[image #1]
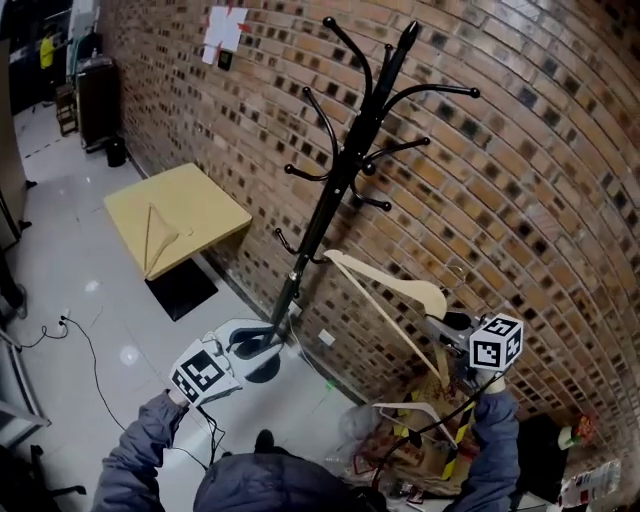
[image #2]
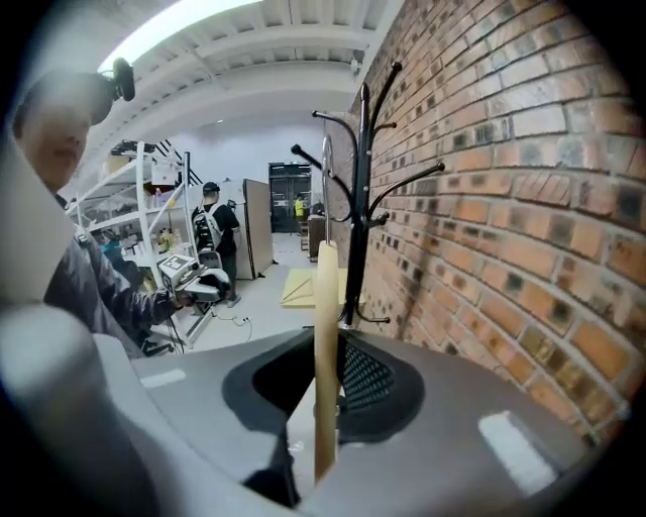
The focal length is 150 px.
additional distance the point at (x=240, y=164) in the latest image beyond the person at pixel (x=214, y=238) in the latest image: 243 centimetres.
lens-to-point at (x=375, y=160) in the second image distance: 83 centimetres.
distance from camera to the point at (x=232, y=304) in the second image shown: 199 centimetres.
